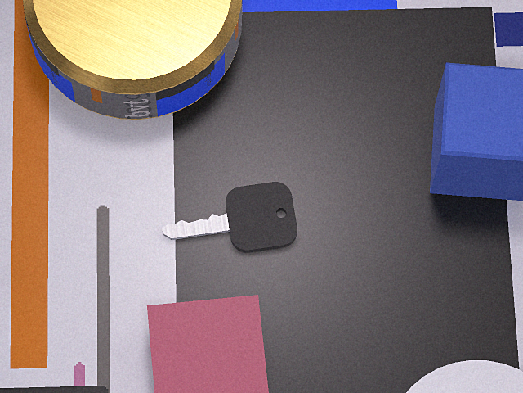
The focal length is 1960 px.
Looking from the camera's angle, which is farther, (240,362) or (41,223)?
(41,223)

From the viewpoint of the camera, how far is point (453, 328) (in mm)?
748

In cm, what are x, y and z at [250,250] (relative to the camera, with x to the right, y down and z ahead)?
(-0.4, 2.1, 75.5)

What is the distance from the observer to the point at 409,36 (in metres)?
0.79

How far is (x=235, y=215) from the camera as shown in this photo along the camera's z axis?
75.9 centimetres

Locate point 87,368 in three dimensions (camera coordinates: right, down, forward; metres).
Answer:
(-0.066, 0.065, 0.741)

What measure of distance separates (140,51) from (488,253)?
0.15 meters

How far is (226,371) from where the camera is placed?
0.71 metres

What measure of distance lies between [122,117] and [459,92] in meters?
0.13

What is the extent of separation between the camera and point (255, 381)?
71.1 cm

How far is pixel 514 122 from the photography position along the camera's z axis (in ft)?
2.39

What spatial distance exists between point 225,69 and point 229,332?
114 millimetres

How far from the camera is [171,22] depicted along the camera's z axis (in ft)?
2.46

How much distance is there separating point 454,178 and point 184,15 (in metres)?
0.12

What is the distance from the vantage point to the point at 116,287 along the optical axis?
0.75m
